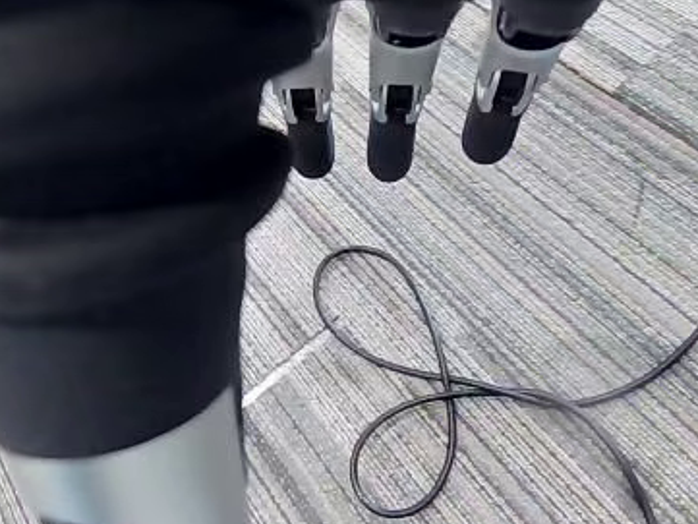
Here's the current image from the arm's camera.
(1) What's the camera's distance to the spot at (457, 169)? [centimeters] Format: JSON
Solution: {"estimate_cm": 54.2}
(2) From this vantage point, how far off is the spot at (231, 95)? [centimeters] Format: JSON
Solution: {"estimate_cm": 5.7}
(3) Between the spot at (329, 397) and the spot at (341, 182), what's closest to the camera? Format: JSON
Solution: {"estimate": "spot at (329, 397)"}
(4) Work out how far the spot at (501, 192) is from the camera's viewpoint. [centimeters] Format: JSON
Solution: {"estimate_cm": 52.0}
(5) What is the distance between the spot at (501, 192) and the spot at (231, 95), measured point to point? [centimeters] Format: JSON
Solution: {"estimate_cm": 48.9}
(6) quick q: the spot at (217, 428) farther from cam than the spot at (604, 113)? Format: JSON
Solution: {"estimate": false}
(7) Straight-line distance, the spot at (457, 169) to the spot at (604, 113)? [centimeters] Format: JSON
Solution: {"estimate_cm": 14.4}
